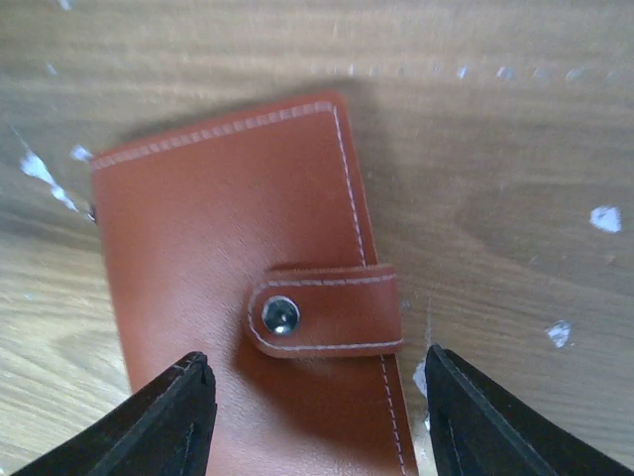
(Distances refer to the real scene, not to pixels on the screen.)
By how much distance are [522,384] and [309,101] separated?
0.09 meters

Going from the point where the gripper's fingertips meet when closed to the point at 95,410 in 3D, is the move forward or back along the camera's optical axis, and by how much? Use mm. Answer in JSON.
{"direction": "forward", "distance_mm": 37}

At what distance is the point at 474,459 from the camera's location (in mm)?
78

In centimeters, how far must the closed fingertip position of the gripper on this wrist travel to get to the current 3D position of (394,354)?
1.9

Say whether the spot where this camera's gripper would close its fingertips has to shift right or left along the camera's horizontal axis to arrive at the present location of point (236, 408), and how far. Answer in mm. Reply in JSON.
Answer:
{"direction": "left", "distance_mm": 23}

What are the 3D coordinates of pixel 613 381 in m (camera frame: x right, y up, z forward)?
(0.076, -0.036, 0.099)

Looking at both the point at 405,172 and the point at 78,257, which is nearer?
the point at 405,172

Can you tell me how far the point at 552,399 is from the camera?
0.335 feet

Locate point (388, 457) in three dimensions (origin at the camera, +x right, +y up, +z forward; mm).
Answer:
(18, -56, 99)

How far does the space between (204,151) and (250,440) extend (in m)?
0.08

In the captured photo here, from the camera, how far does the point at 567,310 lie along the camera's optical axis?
0.10 m

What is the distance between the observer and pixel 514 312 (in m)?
0.10

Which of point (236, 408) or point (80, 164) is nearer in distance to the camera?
point (236, 408)

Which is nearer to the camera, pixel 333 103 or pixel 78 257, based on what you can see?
pixel 333 103

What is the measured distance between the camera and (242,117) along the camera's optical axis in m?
0.10

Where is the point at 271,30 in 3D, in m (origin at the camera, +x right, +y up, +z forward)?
(-0.013, 0.060, 0.110)

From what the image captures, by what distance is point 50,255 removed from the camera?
13.2cm

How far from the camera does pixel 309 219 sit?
0.321 ft

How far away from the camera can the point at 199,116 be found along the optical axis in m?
0.12

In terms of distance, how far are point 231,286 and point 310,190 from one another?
0.108 feet

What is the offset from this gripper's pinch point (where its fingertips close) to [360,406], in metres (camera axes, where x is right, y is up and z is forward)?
(0.010, -0.009, 0.003)

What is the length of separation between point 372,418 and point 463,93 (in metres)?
0.09

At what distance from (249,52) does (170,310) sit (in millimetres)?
77

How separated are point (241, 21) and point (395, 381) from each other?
10.8 centimetres

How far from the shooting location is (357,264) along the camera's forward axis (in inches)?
3.80
